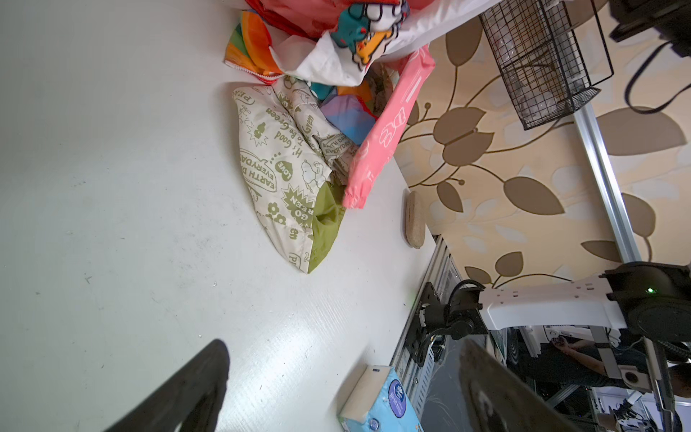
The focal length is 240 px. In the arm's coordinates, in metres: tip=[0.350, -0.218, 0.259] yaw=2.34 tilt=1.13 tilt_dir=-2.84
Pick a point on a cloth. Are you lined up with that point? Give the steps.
Cloth: pixel (293, 149)
Going straight down, the gripper lands at: (178, 352)
Offset right in the image ≈ 0.077 m
Offset up in the image ≈ 0.264 m
Image right, in the arm's axes = (cos(yaw), sin(yaw)) = (cos(2.34), sin(2.34)) = (-0.696, 0.718)
Image up, in the arm's axes = (-sin(yaw), cos(yaw)) = (-0.718, -0.696)
Move = offset right × image right + offset up × image up = 0.077 × (-0.696, 0.718) + 0.264 × (-0.718, -0.696) = (-0.243, -0.128) m
Target = tip + move = (0.350, -0.218) + (-0.243, -0.128) = (0.107, -0.346) m
Length of the move = √((-0.243)² + (-0.128)²) = 0.275 m
Lined up (within 0.02 m)? 0.275 ≥ 0.02, so no
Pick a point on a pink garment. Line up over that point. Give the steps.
Pink garment: pixel (378, 147)
Going straight down, the gripper lands at: (178, 352)
Offset right in the image ≈ 0.178 m
Offset up in the image ≈ 0.272 m
Image right, in the arm's axes = (cos(yaw), sin(yaw)) = (cos(2.34), sin(2.34)) = (-0.696, 0.718)
Image up, in the arm's axes = (-sin(yaw), cos(yaw)) = (-0.718, -0.696)
Move = offset right × image right + offset up × image up = 0.178 × (-0.696, 0.718) + 0.272 × (-0.718, -0.696) = (-0.319, -0.062) m
Target = tip + move = (0.350, -0.218) + (-0.319, -0.062) = (0.031, -0.280) m
Length of the move = √((-0.319)² + (-0.062)²) = 0.325 m
Lined up already (within 0.02 m)? 0.325 ≥ 0.02, so no
